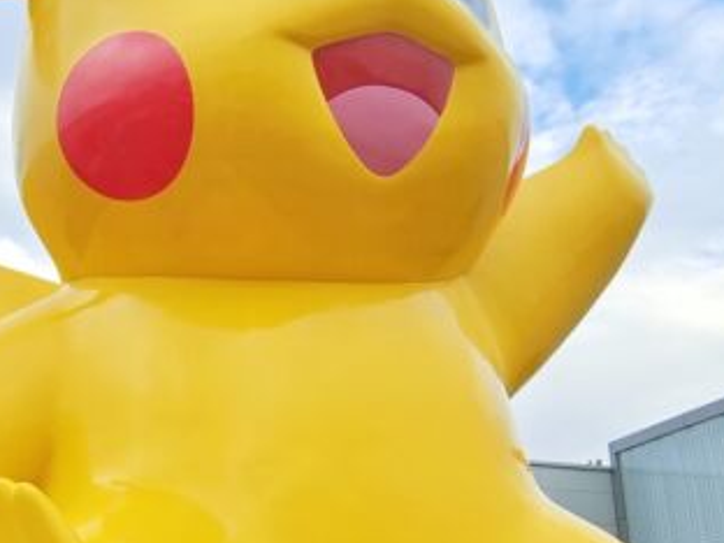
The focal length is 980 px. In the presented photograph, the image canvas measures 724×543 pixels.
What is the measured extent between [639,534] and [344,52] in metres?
14.0

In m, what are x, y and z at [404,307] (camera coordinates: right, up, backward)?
(0.19, -0.17, -4.63)

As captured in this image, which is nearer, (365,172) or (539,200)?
(365,172)

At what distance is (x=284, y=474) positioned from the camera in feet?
12.9

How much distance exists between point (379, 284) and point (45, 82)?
1803mm

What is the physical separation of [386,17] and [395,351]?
1.42 meters

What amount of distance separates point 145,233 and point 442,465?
166 cm

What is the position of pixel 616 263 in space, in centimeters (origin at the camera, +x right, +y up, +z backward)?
(148, 3, -606)

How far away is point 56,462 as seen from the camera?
4187mm

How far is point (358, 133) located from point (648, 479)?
13430mm

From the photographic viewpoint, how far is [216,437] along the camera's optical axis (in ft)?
13.0

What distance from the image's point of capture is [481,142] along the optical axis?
4.51 m

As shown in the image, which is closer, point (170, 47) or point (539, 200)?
point (170, 47)

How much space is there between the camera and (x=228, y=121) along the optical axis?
4.12m

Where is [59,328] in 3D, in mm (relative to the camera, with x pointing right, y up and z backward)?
(-1381, -255, -4314)

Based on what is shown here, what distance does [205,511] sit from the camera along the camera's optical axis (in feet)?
12.5

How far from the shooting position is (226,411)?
158 inches

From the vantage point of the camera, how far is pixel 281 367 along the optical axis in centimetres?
415

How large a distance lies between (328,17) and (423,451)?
6.08 ft

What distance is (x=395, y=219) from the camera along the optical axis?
4.46m
